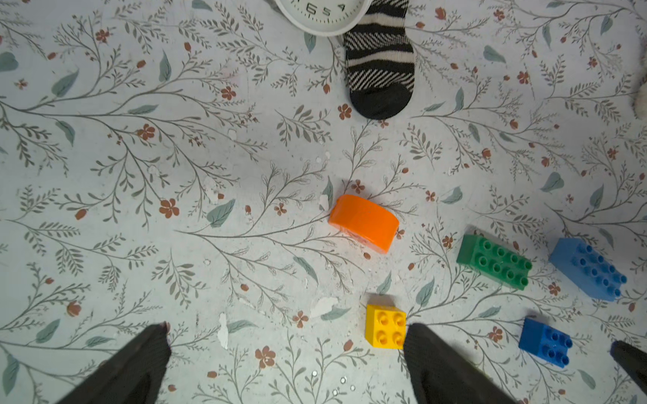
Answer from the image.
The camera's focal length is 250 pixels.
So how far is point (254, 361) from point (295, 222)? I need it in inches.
5.1 in.
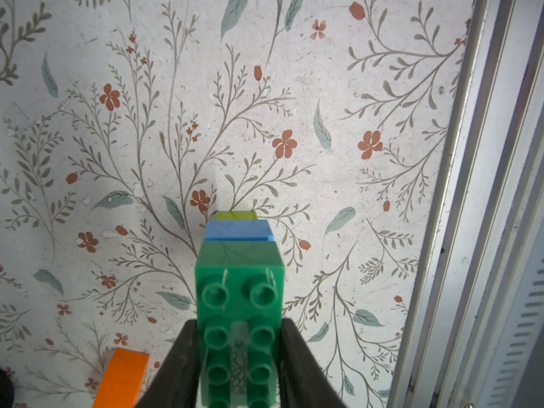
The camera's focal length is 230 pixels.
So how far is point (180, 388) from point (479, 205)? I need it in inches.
9.4 in.
